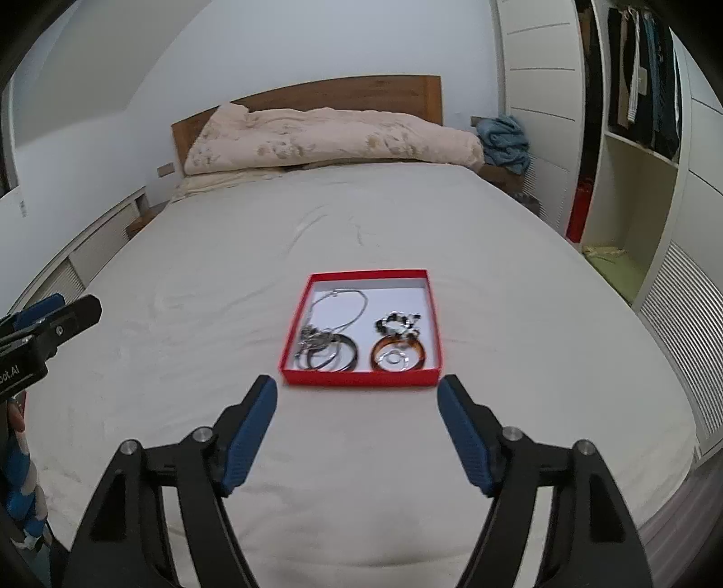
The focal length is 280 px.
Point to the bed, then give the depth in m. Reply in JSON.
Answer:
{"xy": [226, 281], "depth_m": 0.569}

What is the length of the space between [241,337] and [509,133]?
1.77 metres

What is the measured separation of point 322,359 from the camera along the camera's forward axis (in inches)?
15.04

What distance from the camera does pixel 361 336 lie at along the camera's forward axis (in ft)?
1.34

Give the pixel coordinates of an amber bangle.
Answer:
[398,355]

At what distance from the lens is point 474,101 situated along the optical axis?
1.39 m

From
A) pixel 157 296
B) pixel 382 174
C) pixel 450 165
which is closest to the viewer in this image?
pixel 157 296

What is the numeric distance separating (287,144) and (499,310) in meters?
1.26

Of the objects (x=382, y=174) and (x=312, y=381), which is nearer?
(x=312, y=381)

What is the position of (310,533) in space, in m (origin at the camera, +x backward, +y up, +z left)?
(-0.208, -0.233, 0.048)

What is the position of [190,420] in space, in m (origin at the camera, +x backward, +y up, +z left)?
(-0.314, -0.164, 0.234)

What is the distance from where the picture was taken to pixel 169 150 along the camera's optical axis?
4.783ft

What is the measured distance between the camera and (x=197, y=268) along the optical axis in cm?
63.2

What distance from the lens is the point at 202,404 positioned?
1.099 ft

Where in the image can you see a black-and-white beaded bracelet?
(398, 324)

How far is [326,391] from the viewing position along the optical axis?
34.4 cm

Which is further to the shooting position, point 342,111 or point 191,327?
point 342,111

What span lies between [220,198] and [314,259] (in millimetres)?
860

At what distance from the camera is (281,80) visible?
49.91 inches

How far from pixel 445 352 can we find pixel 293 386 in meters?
0.21
